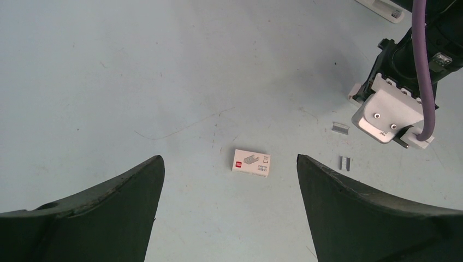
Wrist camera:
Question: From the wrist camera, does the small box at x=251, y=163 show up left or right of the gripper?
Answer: Right

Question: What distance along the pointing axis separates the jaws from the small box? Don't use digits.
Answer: Four inches

